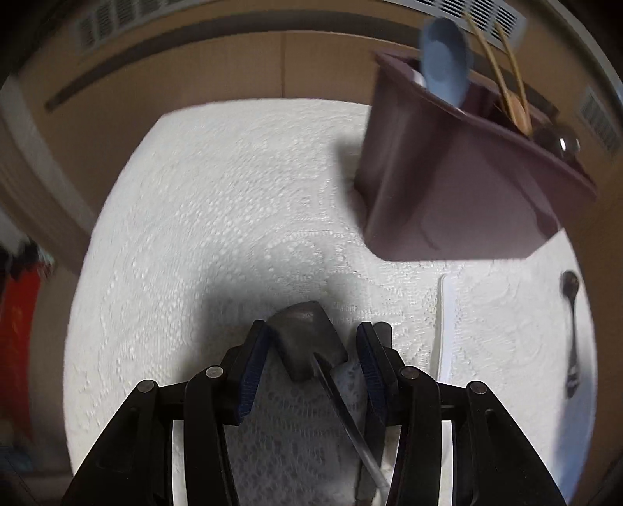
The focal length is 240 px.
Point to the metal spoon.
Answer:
(570,284)

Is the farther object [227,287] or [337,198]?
[337,198]

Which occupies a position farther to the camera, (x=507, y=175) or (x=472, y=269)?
(x=472, y=269)

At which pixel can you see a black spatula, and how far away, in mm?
[308, 343], 116 mm

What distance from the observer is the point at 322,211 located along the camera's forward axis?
0.533ft

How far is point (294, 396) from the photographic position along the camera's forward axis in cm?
11.0

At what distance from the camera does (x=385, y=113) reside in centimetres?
10.4

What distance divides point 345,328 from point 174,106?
1.133 feet

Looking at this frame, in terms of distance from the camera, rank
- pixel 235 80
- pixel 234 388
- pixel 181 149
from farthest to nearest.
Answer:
pixel 235 80 > pixel 181 149 > pixel 234 388

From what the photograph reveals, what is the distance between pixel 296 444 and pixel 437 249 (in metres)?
0.142

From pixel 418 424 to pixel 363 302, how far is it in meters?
0.087

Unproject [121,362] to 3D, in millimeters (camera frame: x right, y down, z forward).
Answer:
(-120, 62, 106)

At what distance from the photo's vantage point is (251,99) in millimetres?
243

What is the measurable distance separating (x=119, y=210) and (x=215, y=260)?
11.7 cm

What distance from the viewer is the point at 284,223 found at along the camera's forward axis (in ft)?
0.513

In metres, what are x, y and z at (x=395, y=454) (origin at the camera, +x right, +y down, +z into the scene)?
(0.046, 0.106, 0.095)

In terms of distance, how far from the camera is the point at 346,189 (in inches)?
6.85

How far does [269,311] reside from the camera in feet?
0.425

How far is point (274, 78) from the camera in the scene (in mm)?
225
